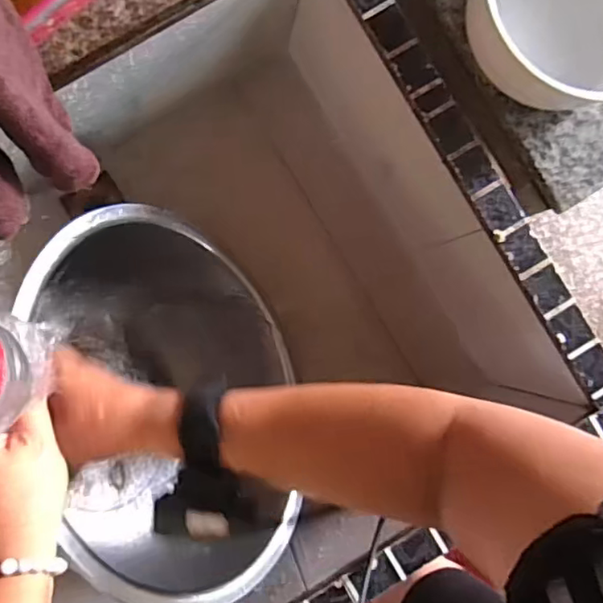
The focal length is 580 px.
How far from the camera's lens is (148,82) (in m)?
0.57

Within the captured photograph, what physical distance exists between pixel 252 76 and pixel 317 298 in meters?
0.27

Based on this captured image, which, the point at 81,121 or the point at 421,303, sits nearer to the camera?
the point at 81,121

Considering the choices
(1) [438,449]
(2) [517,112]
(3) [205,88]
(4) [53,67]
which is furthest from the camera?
(3) [205,88]

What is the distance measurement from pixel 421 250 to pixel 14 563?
0.52 m

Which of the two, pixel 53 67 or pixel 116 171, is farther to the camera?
pixel 116 171

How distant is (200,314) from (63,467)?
32.3 centimetres

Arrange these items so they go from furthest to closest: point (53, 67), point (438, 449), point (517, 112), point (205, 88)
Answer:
point (205, 88) > point (517, 112) > point (53, 67) > point (438, 449)

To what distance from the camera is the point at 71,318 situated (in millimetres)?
577

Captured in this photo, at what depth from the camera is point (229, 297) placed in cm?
65.2

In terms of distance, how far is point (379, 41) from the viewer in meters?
0.52

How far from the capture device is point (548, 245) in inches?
54.96

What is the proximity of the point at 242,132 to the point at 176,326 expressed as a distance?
23.8 cm

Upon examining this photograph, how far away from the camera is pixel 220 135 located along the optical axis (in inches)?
26.47

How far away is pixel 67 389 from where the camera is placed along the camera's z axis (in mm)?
402

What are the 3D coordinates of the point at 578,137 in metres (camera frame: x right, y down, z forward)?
(0.239, -0.144, 0.540)

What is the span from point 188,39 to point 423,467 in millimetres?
445

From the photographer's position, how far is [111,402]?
1.285 ft

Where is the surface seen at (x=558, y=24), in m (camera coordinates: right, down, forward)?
(0.209, -0.230, 0.509)

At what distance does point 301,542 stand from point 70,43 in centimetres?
50.4

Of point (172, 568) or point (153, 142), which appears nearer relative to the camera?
point (172, 568)

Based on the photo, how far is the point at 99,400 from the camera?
394 mm

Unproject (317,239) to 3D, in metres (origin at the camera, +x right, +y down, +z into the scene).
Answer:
(0.016, -0.074, 0.711)
